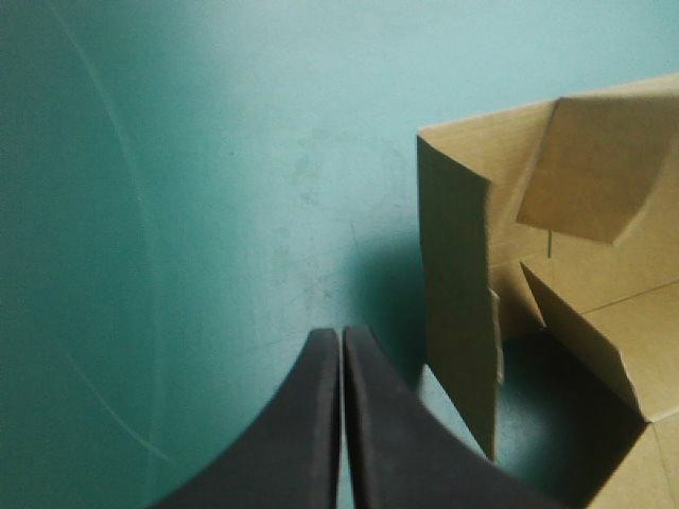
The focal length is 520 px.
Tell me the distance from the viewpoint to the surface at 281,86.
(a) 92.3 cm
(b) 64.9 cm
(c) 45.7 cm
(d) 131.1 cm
c
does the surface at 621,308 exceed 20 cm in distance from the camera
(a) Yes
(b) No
a
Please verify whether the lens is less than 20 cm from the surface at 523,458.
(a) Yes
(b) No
b
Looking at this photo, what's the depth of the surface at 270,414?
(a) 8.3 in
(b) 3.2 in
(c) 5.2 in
b
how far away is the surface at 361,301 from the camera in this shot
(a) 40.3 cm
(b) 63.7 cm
a
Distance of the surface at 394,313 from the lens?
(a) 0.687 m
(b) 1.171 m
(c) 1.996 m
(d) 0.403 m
d
